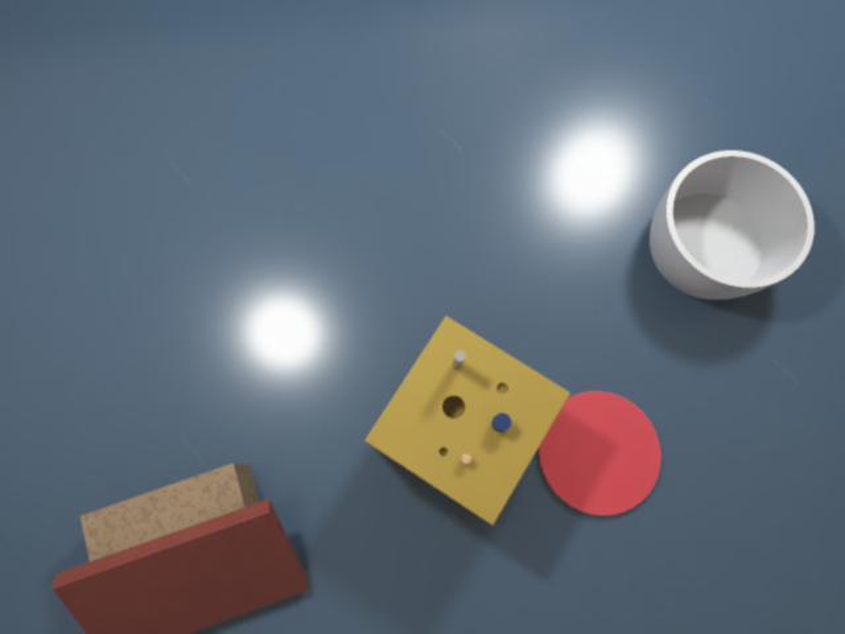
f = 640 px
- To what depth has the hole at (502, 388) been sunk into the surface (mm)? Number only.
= 4
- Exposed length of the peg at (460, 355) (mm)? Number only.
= 31
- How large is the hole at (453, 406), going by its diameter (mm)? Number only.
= 14
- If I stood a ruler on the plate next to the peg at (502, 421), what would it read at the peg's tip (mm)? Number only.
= 12
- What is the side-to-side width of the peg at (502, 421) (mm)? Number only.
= 11
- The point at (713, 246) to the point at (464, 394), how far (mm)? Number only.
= 243
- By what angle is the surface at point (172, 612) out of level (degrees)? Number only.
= 40
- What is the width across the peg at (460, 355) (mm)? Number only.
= 6
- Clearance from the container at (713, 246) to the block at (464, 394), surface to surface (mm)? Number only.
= 128
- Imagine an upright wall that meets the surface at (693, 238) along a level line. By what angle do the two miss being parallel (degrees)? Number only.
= 90
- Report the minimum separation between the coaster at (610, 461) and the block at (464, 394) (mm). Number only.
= 4
